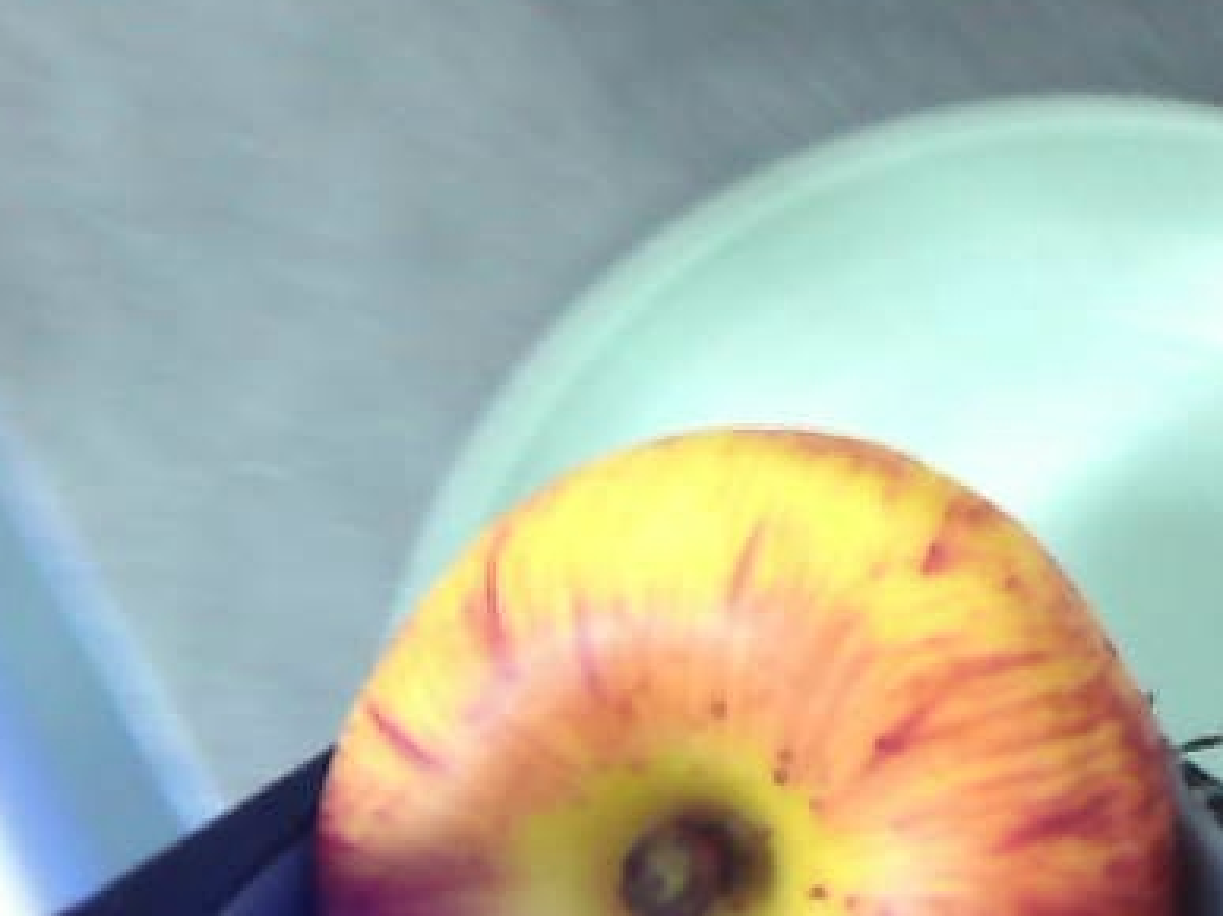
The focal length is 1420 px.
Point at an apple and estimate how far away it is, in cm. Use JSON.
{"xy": [750, 797], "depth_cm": 9.9}
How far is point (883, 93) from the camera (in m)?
0.25
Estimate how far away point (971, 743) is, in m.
0.10
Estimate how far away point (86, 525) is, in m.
0.28
